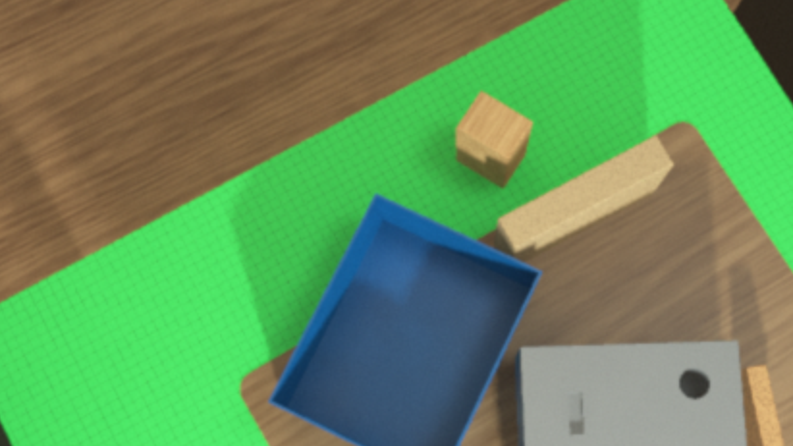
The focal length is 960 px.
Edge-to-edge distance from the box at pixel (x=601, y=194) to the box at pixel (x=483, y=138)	42 millimeters
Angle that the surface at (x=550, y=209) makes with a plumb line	90 degrees
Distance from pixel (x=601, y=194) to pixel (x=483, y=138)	112 millimeters
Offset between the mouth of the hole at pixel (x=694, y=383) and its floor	36 millimeters
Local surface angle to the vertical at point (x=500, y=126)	90 degrees
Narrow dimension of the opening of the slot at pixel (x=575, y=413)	12 millimeters
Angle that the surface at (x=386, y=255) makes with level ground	0 degrees
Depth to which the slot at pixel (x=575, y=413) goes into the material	5 millimeters
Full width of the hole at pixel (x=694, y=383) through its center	26 millimeters
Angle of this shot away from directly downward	15 degrees
